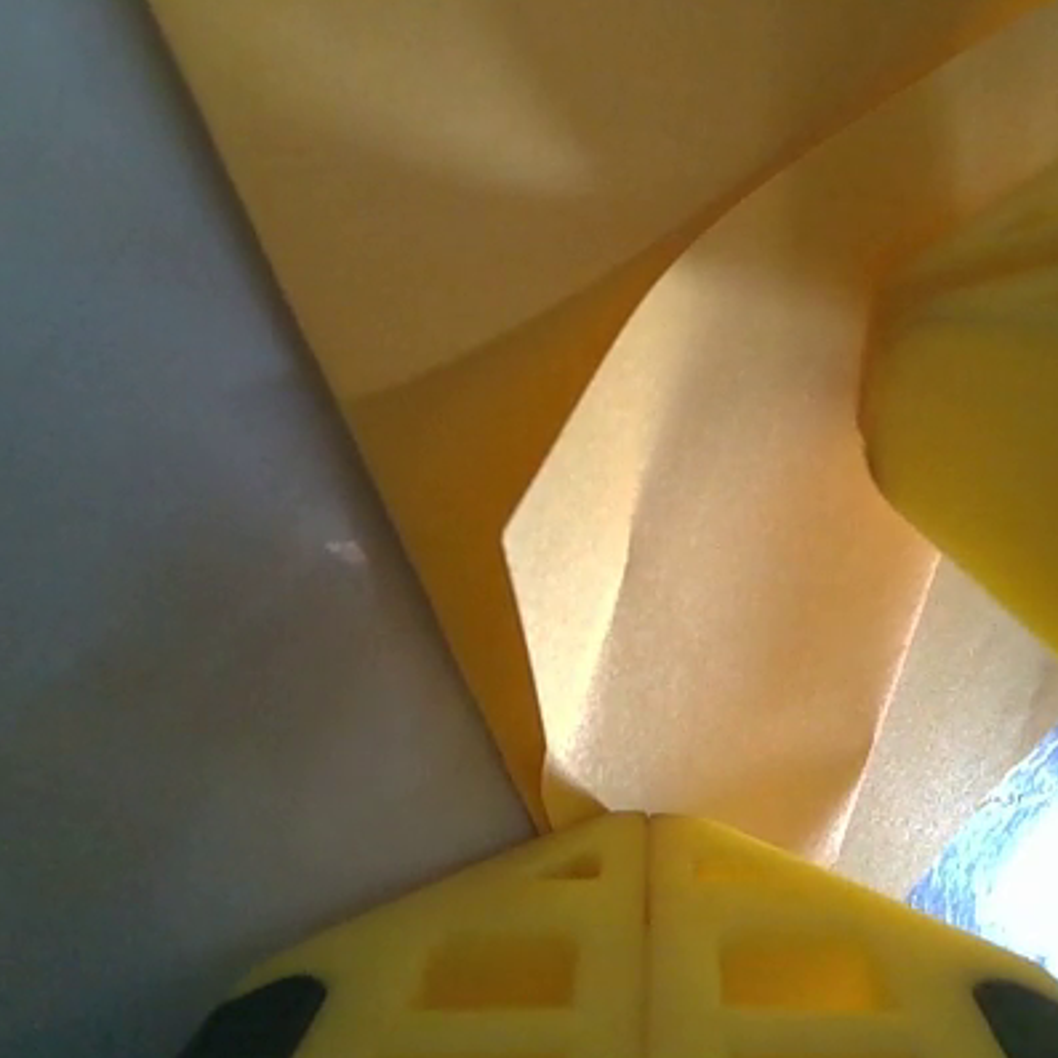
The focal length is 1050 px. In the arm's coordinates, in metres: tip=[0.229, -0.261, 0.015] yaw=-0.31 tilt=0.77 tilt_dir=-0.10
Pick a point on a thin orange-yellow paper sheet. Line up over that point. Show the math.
Thin orange-yellow paper sheet: at (587, 123)
Where the gripper would land: (629, 856)
Offset right in the image ≈ -0.006 m
Offset up in the image ≈ 0.063 m
Image right, in the arm's axes = (cos(yaw), sin(yaw)) = (cos(-0.31), sin(-0.31)) = (0.952, -0.305)
Image up, in the arm's axes = (-sin(yaw), cos(yaw)) = (0.305, 0.952)
Move = offset right × image right + offset up × image up = -0.006 × (0.952, -0.305) + 0.063 × (0.305, 0.952) = (0.014, 0.062) m
Target = tip + move = (0.229, -0.261) + (0.014, 0.062) = (0.243, -0.199) m
Distance to move = √(0.014² + 0.062²) = 0.064 m
Lined up already (within 0.02 m)? 0.064 ≥ 0.02, so no
